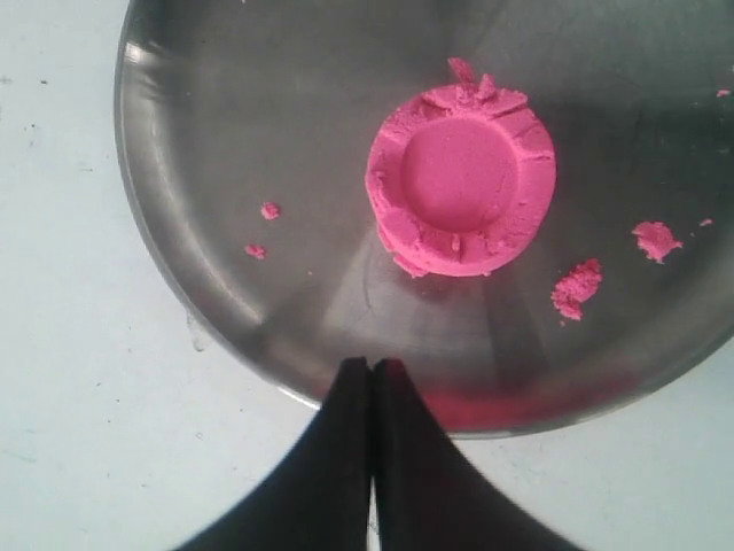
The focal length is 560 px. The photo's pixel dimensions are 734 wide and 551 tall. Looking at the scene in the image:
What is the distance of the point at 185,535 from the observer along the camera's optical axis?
0.721ft

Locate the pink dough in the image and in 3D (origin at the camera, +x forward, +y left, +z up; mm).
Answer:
(461,179), at (186, -32, 23)

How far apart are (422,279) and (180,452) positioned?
0.384ft

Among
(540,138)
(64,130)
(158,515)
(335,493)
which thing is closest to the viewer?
(335,493)

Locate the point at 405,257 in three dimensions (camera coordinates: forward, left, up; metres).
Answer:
(0.209, -0.015, -0.003)

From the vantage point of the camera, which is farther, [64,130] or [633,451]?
[64,130]

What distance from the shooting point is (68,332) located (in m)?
0.24

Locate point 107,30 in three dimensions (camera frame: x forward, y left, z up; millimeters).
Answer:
(249, 113, 96)

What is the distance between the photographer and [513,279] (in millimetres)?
205

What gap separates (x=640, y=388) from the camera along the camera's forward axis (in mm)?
189

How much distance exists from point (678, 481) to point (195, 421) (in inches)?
6.92

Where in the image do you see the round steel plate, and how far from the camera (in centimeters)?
(231, 138), 23.1 centimeters

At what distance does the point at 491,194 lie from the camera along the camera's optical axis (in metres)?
0.18

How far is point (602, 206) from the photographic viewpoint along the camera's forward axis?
0.20 metres

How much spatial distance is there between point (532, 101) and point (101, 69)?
0.18m

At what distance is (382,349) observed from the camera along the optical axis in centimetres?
21.1

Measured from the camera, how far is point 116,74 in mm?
228

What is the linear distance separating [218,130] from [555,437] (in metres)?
0.17

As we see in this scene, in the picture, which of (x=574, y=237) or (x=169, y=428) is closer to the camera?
(x=574, y=237)
